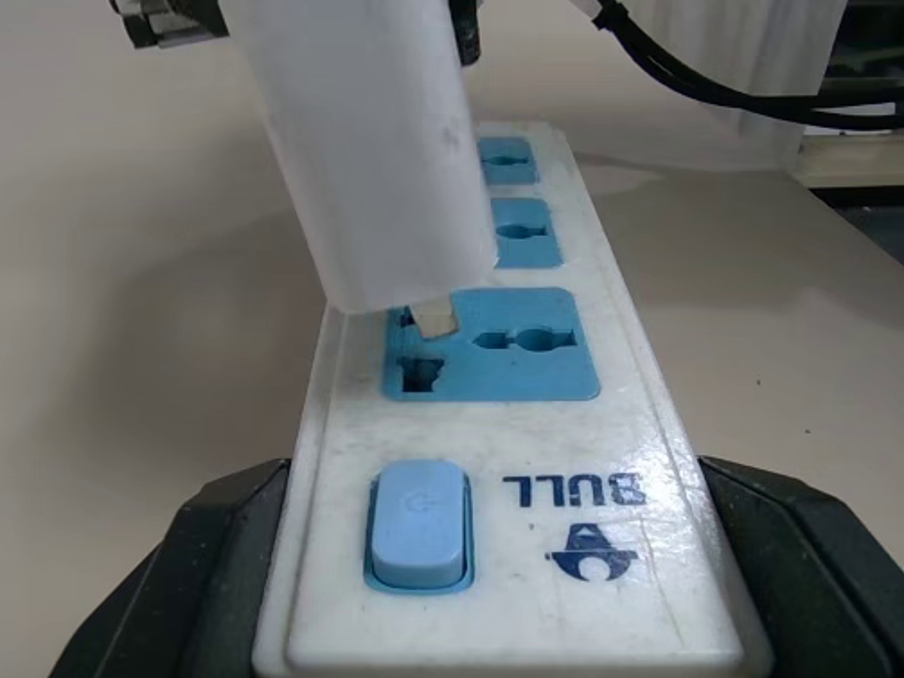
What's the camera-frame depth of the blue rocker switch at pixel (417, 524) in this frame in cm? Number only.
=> 8.4
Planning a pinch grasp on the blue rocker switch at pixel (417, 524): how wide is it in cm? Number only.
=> 1.2
